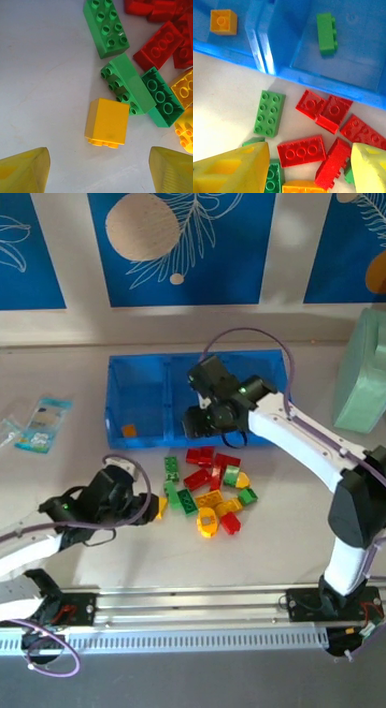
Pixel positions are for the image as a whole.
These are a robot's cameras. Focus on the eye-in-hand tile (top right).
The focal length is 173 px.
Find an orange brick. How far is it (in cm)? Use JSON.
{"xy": [223, 21], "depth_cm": 25.3}
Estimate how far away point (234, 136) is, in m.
0.27
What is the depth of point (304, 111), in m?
0.24
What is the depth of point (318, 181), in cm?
22.2
